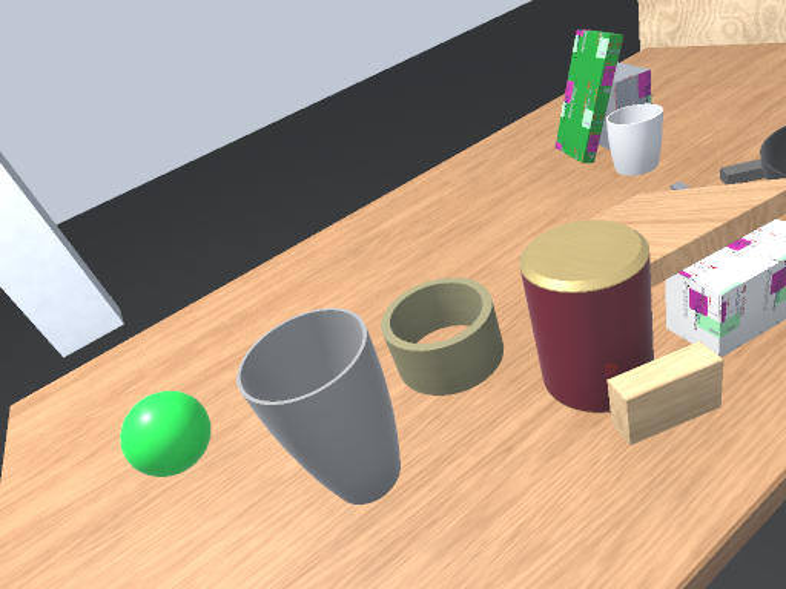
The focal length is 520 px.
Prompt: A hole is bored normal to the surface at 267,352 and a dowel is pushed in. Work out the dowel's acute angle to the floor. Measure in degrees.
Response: 1

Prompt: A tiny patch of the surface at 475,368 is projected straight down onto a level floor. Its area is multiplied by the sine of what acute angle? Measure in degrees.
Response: 0

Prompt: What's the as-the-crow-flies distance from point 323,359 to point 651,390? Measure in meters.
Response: 0.204

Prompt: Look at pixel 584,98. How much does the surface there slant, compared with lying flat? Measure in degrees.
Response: 70

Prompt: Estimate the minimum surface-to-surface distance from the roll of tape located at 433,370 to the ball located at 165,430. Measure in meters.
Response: 0.157

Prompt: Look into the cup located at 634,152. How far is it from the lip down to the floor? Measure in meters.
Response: 0.057

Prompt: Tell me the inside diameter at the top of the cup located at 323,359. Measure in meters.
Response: 0.076

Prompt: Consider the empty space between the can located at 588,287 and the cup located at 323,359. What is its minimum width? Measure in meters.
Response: 0.100

